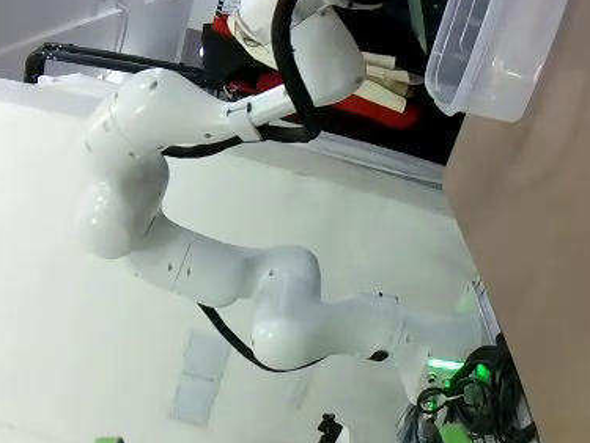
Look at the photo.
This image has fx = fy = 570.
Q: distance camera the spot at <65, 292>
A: 2.28m
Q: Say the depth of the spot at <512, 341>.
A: 0.58m
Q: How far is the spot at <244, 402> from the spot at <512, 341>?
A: 2.08m
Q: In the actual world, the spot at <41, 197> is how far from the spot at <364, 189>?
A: 1.24m
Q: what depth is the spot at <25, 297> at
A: 2.31m
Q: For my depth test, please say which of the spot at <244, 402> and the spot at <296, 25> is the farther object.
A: the spot at <244, 402>
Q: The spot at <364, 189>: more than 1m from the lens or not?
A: yes
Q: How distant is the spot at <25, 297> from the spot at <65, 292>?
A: 0.22m
